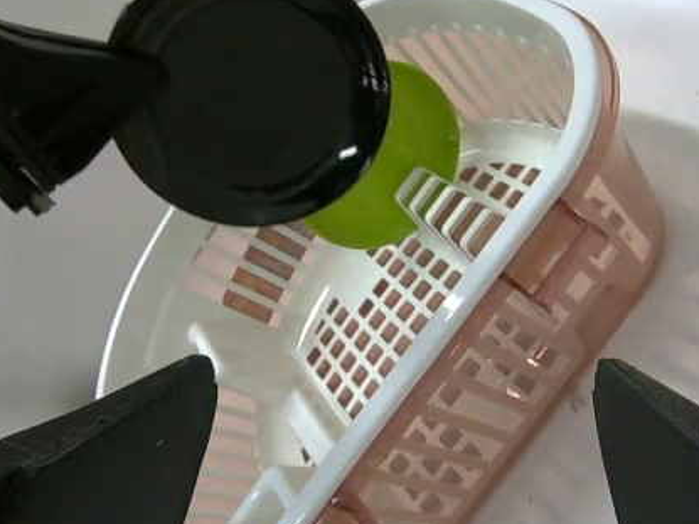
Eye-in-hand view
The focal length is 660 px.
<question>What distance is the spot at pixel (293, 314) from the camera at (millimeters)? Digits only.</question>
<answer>623</answer>
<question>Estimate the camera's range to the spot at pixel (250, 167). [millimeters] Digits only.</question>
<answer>390</answer>
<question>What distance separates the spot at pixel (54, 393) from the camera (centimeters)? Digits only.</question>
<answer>87.7</answer>
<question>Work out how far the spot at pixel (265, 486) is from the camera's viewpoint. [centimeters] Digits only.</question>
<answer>42.3</answer>
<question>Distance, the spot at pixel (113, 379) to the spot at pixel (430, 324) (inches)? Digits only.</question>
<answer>12.1</answer>
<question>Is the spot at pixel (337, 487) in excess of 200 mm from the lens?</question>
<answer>yes</answer>
